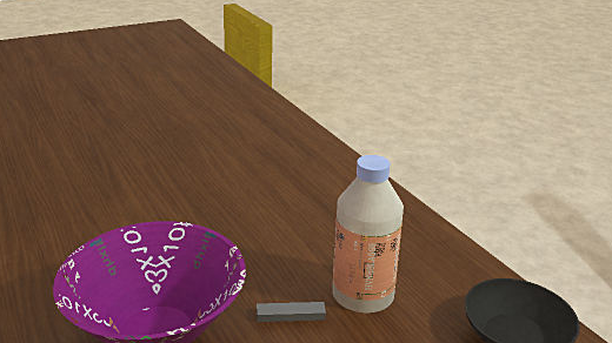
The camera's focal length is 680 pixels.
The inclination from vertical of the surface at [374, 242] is 0°.
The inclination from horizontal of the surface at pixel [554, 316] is 49°.
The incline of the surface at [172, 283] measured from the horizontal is 54°.
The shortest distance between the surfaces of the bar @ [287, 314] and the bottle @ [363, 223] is 1.7 cm.
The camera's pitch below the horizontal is 29°.
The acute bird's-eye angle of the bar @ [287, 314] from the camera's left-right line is 5°.
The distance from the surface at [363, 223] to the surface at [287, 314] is 11.4 cm.
